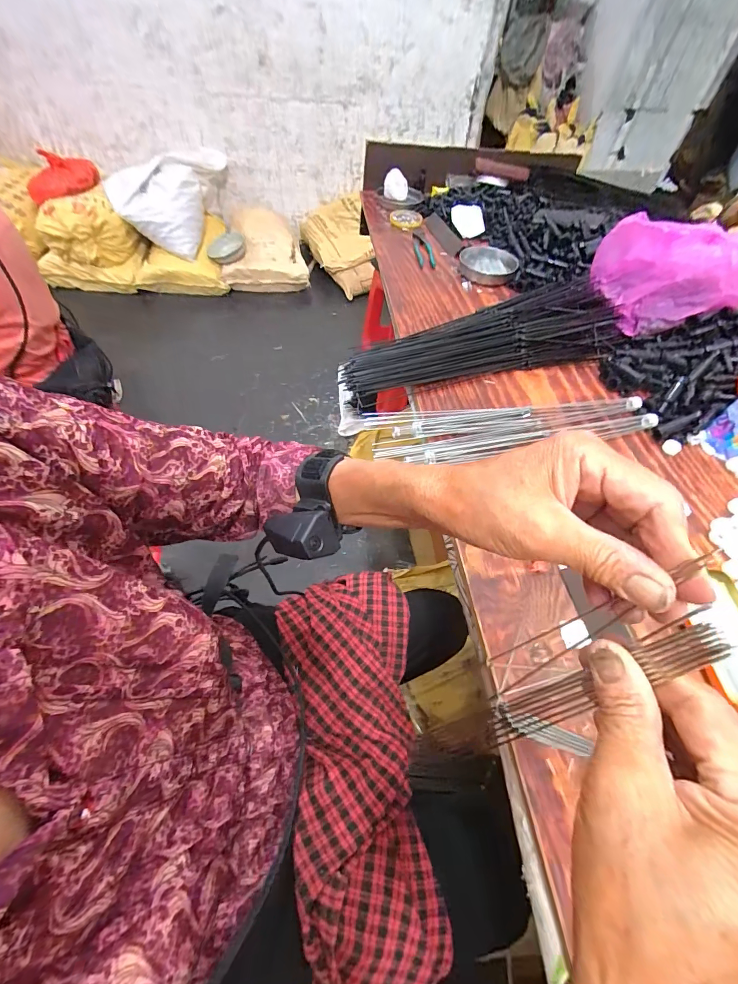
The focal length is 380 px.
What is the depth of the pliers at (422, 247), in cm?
93.0
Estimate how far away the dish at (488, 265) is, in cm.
89.0
